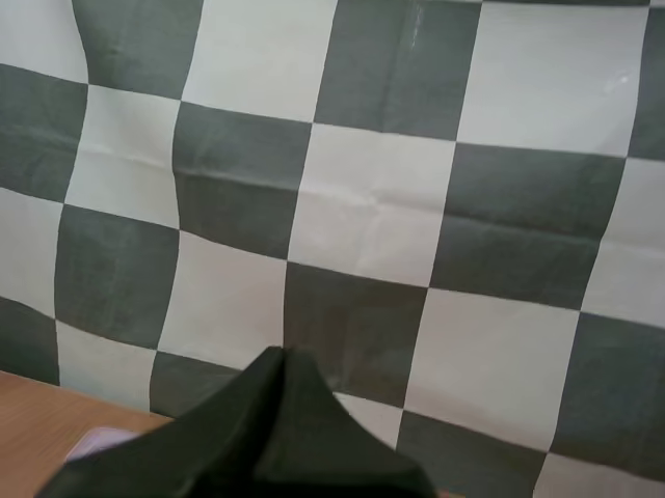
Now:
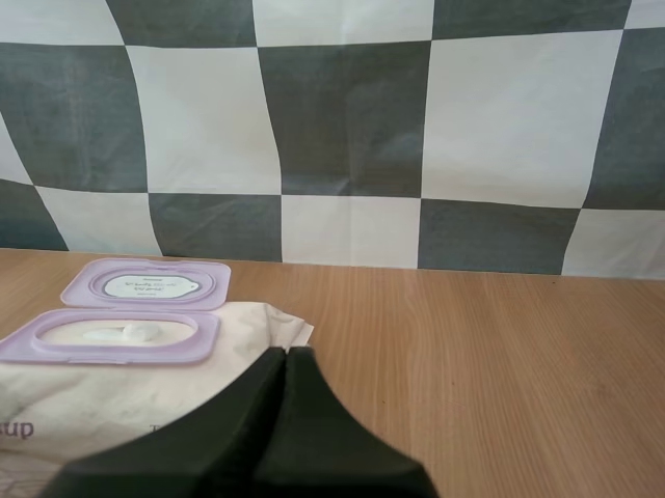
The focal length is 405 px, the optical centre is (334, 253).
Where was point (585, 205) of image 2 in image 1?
[551, 450]
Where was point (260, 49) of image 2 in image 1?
[289, 262]
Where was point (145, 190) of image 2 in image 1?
[155, 348]
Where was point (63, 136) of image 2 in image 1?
[100, 286]
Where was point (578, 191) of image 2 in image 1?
[545, 436]
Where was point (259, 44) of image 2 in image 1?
[289, 259]
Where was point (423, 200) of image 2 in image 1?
[405, 412]
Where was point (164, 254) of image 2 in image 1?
[151, 410]
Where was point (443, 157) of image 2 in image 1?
[427, 378]
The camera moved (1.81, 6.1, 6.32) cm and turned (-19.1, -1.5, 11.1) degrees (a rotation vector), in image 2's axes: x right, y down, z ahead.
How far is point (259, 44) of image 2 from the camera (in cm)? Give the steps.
In image 1: (289, 259)
Lens distortion: small
With the camera's turn undone = (289, 259) rotated by (19.1, 1.5, -11.1) degrees = (286, 129)
Shift in y = 129 - 44 = 85 px
Pixels from centre = 129 - 253 = -124 px
Depth = (focal length * move down - pixels from centre * move ahead) / shift = (405 * 6.1 - (-124) * 6.32) / 85 = (2470.5 - (-783.68)) / 85 = 3254.18 / 85 = 38.3 cm
